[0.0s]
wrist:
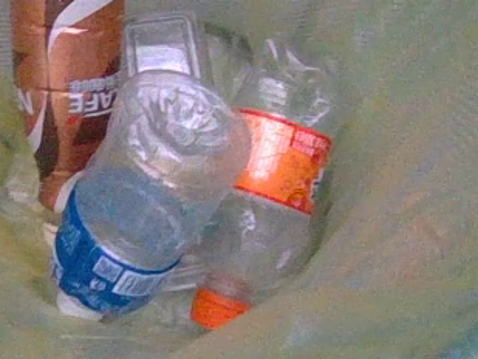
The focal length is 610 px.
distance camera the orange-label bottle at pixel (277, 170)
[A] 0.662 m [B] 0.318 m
B
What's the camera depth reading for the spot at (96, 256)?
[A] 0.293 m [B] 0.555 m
A
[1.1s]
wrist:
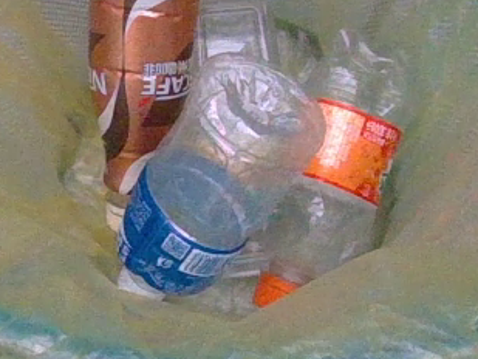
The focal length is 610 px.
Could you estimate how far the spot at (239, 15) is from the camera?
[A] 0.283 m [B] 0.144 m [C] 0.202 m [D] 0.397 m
D
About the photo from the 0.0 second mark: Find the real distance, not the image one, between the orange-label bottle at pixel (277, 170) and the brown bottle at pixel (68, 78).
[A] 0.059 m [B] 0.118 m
B
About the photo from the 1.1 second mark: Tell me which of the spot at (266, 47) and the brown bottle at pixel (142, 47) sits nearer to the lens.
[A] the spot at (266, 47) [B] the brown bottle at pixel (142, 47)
B
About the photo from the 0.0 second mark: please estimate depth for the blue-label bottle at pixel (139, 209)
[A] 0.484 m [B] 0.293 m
B
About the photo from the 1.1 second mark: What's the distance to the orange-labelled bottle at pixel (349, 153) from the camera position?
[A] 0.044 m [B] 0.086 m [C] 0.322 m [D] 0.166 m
C
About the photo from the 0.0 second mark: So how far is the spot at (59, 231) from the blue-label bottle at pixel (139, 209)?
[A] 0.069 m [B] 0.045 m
B
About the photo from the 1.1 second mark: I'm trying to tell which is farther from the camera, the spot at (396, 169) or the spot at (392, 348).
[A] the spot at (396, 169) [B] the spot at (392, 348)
A
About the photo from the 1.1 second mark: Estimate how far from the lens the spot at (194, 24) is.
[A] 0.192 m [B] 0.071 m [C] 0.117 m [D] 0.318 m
D
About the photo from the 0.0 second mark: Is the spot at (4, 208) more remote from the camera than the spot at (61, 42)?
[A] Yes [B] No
A
